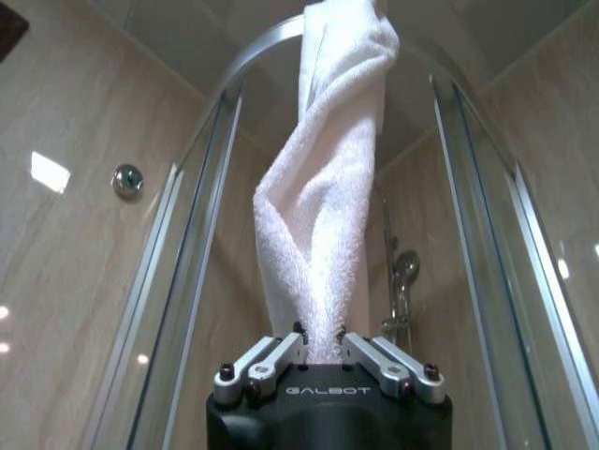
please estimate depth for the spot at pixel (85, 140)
approximately 3.2 ft
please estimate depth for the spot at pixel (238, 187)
approximately 4.5 ft
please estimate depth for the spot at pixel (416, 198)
approximately 4.4 ft
